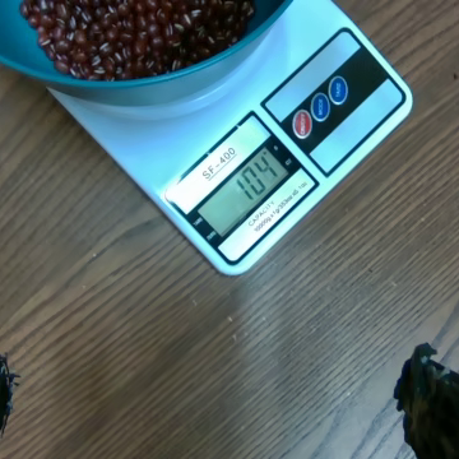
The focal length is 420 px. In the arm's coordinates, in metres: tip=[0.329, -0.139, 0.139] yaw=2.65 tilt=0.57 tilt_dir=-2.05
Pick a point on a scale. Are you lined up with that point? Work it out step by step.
Scale: pixel (239, 153)
Spot straight below the gripper: (210, 317)
Offset right in the image ≈ 0.015 m
Offset up in the image ≈ 0.089 m
Image right, in the arm's axes = (cos(yaw), sin(yaw)) = (cos(2.65), sin(2.65)) = (-0.882, 0.472)
Image up, in the arm's axes = (-sin(yaw), cos(yaw)) = (-0.472, -0.882)
Move = offset right · image right + offset up · image up = 0.015 · (-0.882, 0.472) + 0.089 · (-0.472, -0.882) = (-0.055, -0.071) m
New position = tip + move = (0.329, -0.139) + (-0.055, -0.071) = (0.274, -0.210) m
Distance to move = √((-0.055)² + (-0.071)²) = 0.090 m
Lined up (within 0.02 m)? 0.090 ≥ 0.02, so no
